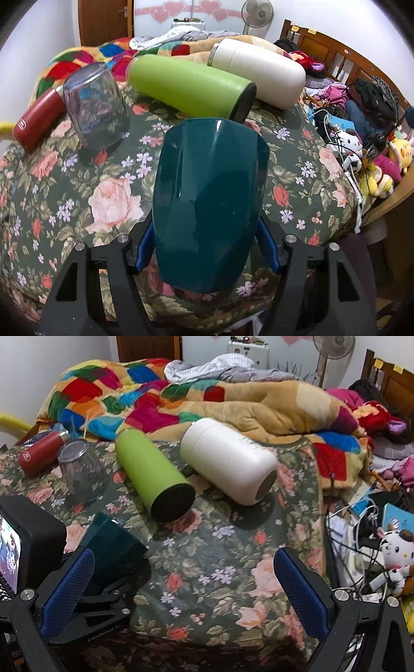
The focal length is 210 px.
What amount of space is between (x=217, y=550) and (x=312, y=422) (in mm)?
537

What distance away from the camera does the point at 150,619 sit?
20.2 cm

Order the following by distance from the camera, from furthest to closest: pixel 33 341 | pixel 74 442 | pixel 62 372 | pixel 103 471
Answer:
pixel 62 372 > pixel 33 341 > pixel 103 471 > pixel 74 442

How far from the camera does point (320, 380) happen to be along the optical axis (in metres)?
1.572

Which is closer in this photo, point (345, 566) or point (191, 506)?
point (191, 506)

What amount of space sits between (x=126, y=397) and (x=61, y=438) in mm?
511

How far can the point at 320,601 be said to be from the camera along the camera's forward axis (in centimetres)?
7.7

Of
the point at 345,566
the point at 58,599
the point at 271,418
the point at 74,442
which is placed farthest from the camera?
the point at 271,418

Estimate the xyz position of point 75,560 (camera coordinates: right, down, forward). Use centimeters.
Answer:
(-6.7, 3.1, 9.4)

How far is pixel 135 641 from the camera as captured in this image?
200 millimetres

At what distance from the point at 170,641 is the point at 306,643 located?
0.169 meters

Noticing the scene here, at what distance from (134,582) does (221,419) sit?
54.8 centimetres

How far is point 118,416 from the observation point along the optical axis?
66.9cm

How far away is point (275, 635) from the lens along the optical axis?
0.195 meters

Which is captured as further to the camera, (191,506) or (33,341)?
(33,341)

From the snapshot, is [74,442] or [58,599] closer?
[58,599]

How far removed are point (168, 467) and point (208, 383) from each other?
1.995ft

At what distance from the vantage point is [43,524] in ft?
0.328

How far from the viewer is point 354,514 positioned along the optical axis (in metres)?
0.544

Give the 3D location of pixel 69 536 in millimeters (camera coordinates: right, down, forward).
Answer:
(-191, 50, 255)

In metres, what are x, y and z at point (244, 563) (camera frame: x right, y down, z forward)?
(0.046, 0.072, 0.249)

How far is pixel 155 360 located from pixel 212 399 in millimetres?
548

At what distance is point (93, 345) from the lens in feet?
5.382
